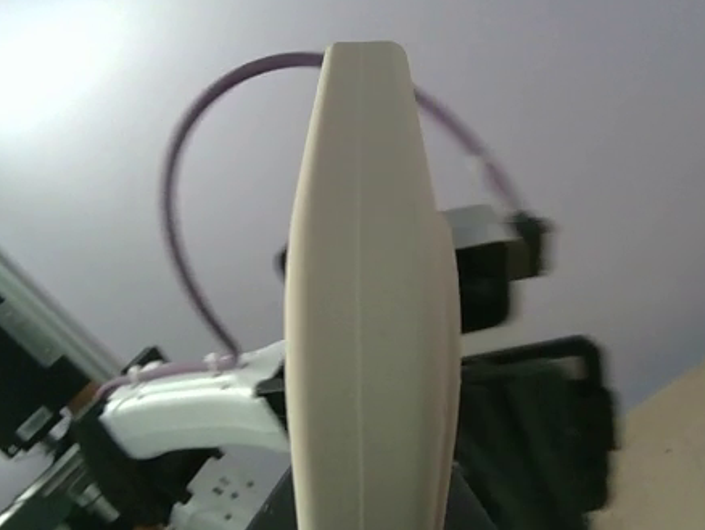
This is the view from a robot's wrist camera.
If I'm looking through this camera, how far away is the case at pixel (369, 356)?
1: 10 centimetres
2: 3 centimetres
3: 20 centimetres
4: 5 centimetres
4
In this photo, does the spot at pixel (570, 295) lie less than 32 centimetres from the point the shot was taken from?
1: No
2: Yes
1
Which of the spot at pixel (409, 47) and the spot at pixel (506, 492) is at the front, depth-wise?
1: the spot at pixel (409, 47)
2: the spot at pixel (506, 492)
2
Is the spot at pixel (177, 430) or is the spot at pixel (538, 153) the farther one from the camera?
1: the spot at pixel (177, 430)
2: the spot at pixel (538, 153)
2
